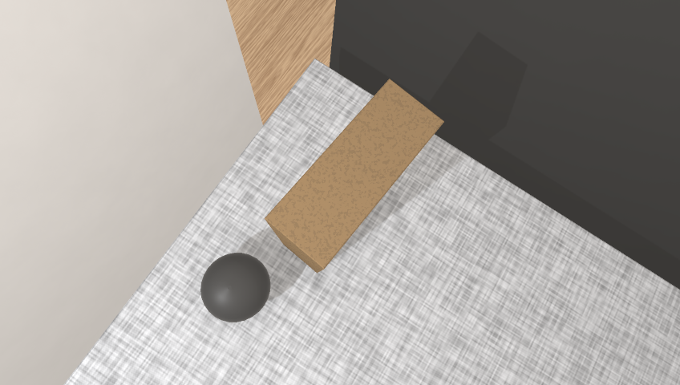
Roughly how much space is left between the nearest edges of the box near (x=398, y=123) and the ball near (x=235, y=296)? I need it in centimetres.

2.9 centimeters

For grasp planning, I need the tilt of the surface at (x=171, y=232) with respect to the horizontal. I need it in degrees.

90 degrees

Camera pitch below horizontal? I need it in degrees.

76 degrees

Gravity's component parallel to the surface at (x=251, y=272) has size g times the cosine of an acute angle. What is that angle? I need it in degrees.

47 degrees

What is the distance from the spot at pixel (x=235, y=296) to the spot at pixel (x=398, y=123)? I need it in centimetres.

21.2 centimeters

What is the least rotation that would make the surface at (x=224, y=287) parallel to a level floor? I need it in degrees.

8 degrees

